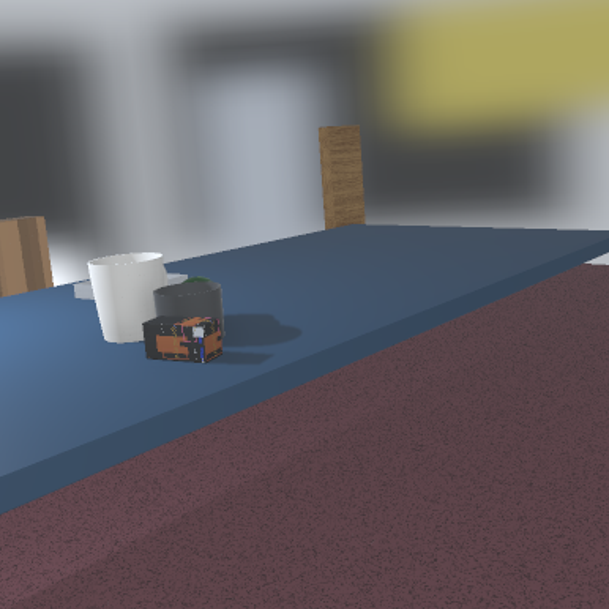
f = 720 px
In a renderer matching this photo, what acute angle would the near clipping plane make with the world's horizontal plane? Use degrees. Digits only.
77
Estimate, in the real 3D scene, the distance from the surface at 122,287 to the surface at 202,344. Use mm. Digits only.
168
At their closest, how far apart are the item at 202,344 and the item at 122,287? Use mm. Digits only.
64
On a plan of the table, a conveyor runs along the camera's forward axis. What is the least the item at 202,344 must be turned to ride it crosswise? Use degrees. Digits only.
25
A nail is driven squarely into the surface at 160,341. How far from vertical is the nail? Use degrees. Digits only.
90
